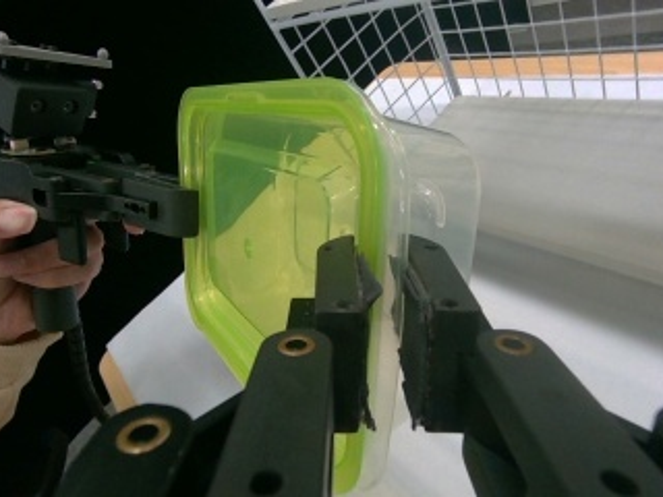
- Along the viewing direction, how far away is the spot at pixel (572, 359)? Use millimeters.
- 262 mm, roughly.
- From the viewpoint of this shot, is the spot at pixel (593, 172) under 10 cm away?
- no
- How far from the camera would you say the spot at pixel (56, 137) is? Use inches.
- I'd estimate 10.2 in.
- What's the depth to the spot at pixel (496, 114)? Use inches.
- It's roughly 16.9 in from the lens.
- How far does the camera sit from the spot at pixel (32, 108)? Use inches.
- Looks like 9.4 in.
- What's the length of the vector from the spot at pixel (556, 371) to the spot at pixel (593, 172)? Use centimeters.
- Roughly 31.8 cm.
